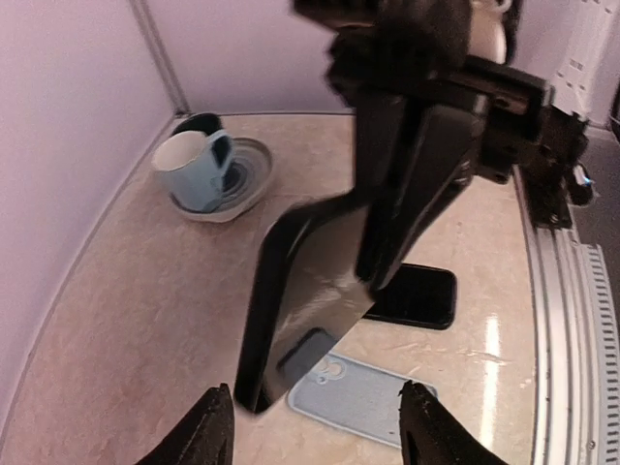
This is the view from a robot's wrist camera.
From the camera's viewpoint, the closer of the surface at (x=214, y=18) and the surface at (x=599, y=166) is the surface at (x=599, y=166).
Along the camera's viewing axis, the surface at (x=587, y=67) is 11.1 inches out.
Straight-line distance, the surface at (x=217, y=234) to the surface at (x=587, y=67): 21.9 inches.
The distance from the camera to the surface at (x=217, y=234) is 19.6 inches.
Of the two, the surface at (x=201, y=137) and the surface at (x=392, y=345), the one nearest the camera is the surface at (x=392, y=345).
